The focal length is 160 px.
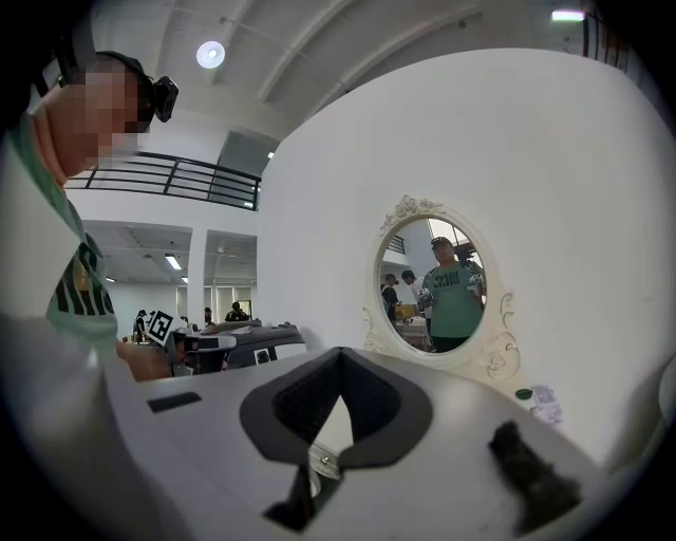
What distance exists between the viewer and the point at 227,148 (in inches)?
112.22

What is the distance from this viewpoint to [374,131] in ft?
2.426

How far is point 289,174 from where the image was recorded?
1.548 metres

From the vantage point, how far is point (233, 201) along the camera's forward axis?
2471 millimetres

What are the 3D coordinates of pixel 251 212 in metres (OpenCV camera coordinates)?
(-1.559, -0.988, 2.434)

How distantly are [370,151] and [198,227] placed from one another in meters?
2.467

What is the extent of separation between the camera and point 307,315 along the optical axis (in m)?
1.156

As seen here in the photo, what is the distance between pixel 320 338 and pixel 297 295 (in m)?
0.423

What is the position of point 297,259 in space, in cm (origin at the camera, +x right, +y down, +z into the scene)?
(-37.8, -9.2, 129.1)

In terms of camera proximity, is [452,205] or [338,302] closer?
[452,205]

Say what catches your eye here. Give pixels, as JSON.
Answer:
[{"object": "mirror", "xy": [443, 284]}]

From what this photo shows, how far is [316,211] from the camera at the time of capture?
43.63 inches

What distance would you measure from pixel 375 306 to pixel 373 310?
0.019 metres

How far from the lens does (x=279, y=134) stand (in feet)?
10.396

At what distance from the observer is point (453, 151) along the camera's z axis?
469mm

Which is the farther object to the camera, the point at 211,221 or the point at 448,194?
the point at 211,221

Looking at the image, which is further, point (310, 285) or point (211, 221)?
point (211, 221)

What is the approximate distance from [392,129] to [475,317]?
95.4cm
